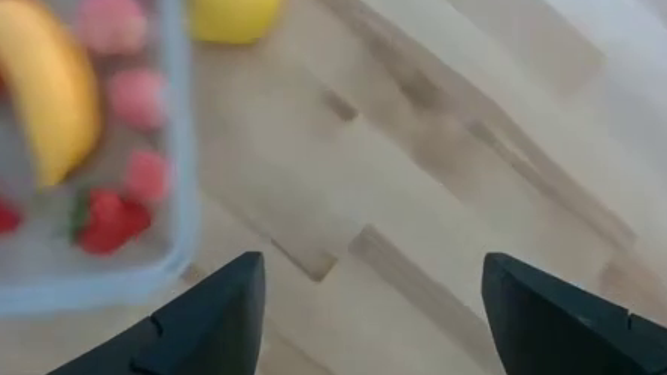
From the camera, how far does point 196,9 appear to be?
243 millimetres

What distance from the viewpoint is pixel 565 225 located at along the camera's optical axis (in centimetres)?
28.9

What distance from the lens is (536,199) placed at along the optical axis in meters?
0.29

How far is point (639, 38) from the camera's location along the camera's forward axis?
30.5 cm

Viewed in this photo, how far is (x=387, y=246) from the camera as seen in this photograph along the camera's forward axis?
27.5cm

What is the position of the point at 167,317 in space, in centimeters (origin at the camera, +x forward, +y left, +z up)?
(7.4, 2.5, -1.9)

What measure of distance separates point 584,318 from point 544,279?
18 mm

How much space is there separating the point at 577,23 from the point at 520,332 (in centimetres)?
27.3

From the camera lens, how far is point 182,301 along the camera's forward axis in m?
0.08

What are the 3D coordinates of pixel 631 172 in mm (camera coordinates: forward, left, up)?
(297, -184, 9)

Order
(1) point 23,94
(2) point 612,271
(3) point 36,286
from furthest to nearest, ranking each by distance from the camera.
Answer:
(2) point 612,271 > (3) point 36,286 > (1) point 23,94

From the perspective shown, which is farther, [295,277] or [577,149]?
[577,149]

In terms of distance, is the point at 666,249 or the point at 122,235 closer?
the point at 122,235

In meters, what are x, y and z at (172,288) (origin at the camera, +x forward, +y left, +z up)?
(0.260, 0.085, -0.053)

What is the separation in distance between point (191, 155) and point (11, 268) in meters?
0.11

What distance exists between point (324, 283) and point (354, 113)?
96 mm

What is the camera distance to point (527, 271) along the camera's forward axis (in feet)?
0.31

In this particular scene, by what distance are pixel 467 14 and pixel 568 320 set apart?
0.25 m

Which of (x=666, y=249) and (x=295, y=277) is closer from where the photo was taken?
(x=295, y=277)

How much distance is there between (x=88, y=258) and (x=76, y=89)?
0.281ft

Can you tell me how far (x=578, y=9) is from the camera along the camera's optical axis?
0.30 m

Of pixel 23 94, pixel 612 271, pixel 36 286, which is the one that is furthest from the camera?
pixel 612 271

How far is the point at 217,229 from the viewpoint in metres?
0.26
